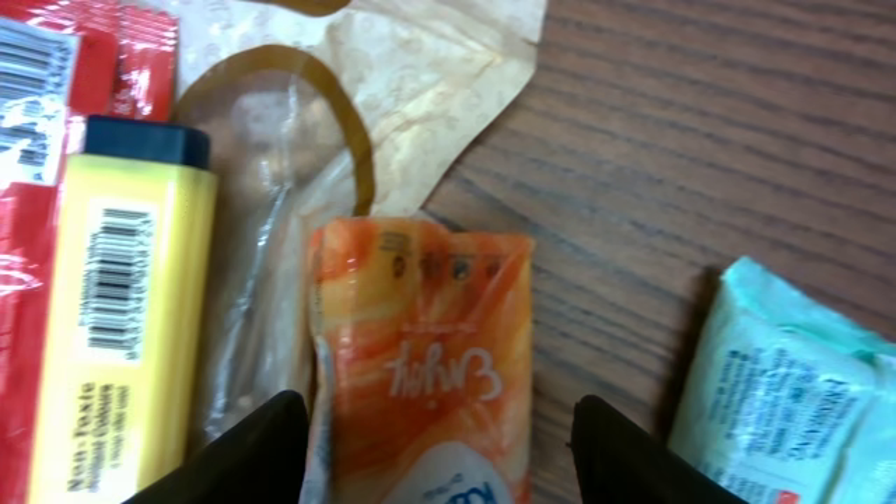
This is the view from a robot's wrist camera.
### Based on the hand-eye camera, up or down to aim at the orange sachet @ (422, 296)? Tell me briefly.
Up, in the image.

### Looking at this frame, should the TCP go left to align with the teal packet @ (786, 426)?
No

### distance from camera to the teal packet @ (786, 426)? Round it. Tell me briefly.
Somewhere near 10 cm.

